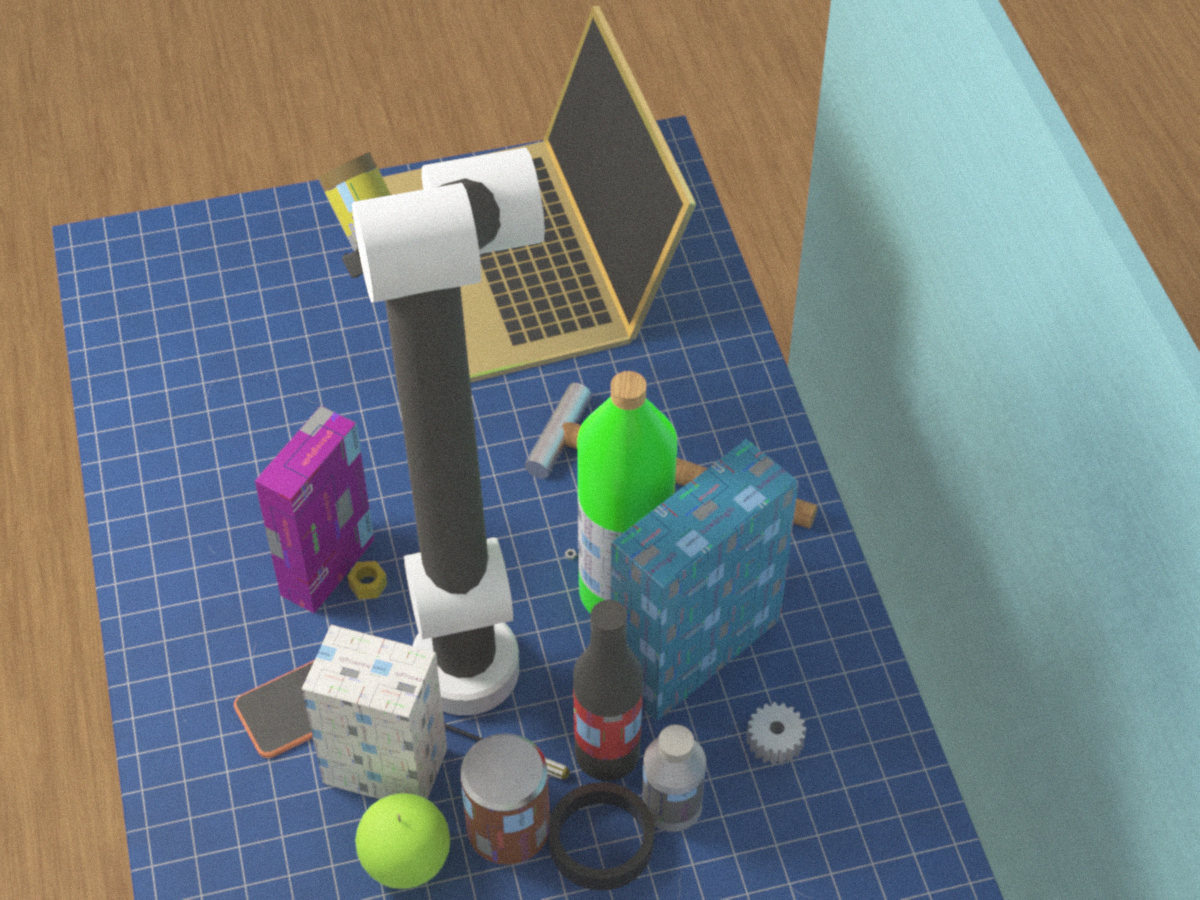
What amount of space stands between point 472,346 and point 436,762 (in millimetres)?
501

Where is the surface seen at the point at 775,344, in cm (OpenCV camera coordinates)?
(18.7, -11.3, 215.0)

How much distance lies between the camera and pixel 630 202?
6.969 ft

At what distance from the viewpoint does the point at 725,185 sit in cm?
346.1

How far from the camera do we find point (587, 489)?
5.864 ft

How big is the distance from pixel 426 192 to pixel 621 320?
67.8 centimetres

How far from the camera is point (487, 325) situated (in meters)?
2.15

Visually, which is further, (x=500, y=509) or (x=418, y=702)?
(x=500, y=509)

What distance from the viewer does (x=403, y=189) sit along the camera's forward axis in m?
2.27

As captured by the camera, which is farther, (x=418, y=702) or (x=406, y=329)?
(x=418, y=702)

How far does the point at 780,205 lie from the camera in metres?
3.43

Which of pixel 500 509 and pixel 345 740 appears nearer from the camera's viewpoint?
pixel 345 740

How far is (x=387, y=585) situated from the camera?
6.432ft

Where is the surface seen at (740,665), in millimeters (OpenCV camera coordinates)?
(133, 204, 1906)

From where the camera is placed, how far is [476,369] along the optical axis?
6.930ft

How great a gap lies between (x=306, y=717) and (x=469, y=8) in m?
2.16

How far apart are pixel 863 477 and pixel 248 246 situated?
2.732ft
